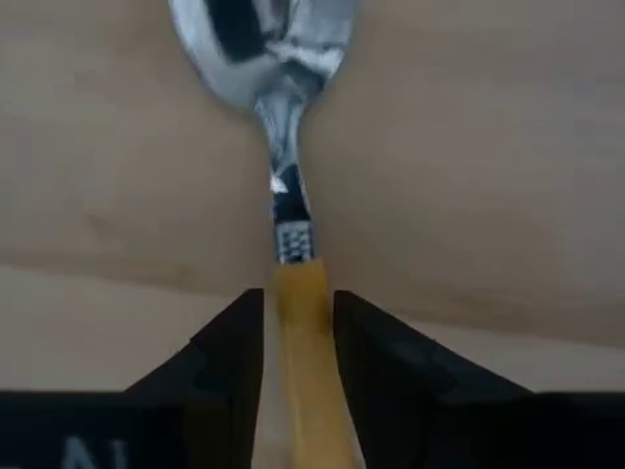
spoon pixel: (281, 77)
